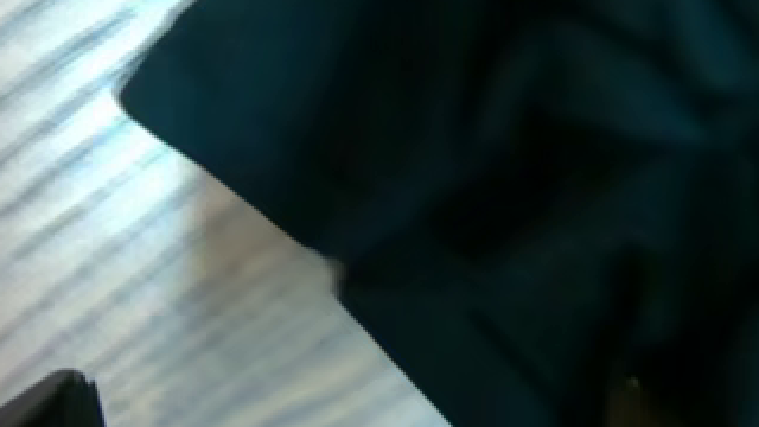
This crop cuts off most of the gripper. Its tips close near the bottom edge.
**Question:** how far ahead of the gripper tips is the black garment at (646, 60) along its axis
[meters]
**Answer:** The black garment at (646, 60): 0.076 m.

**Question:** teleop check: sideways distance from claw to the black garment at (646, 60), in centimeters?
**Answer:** Something like 5.9 cm to the right.

